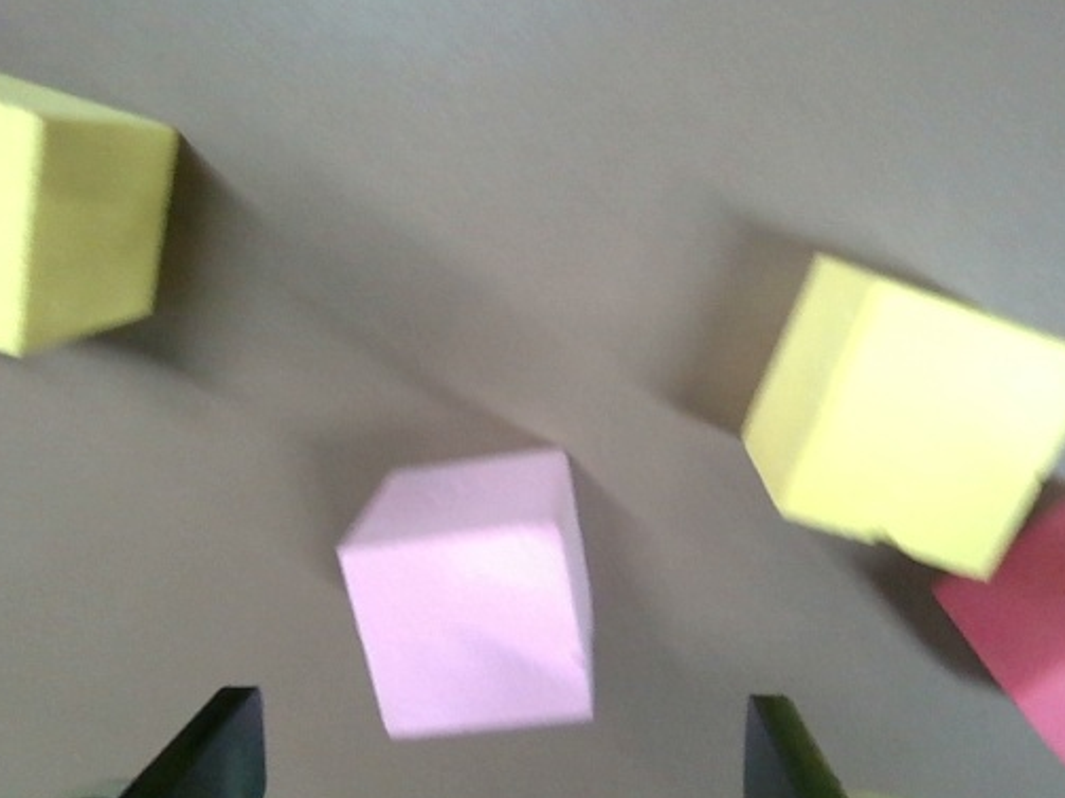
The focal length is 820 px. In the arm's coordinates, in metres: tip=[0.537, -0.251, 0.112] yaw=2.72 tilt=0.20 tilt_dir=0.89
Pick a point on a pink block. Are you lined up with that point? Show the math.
Pink block: pixel (462, 555)
Spot straight below the gripper: (528, 601)
Offset right in the picture ≈ -0.016 m
Offset up in the picture ≈ 0.014 m
Picture right, in the arm's axes = (cos(yaw), sin(yaw)) = (cos(2.72), sin(2.72)) = (-0.912, 0.409)
Picture up, in the arm's axes = (-sin(yaw), cos(yaw)) = (-0.409, -0.912)
Move = offset right * picture right + offset up * picture up = -0.016 * (-0.912, 0.409) + 0.014 * (-0.409, -0.912) = (0.009, -0.019) m
Goal = tip + move = (0.537, -0.251) + (0.009, -0.019) = (0.546, -0.270) m
Distance to move = sqrt(0.009^2 + (-0.019)^2) = 0.021 m
Lined up (within 0.02 m)? 0.021 >= 0.02, so no
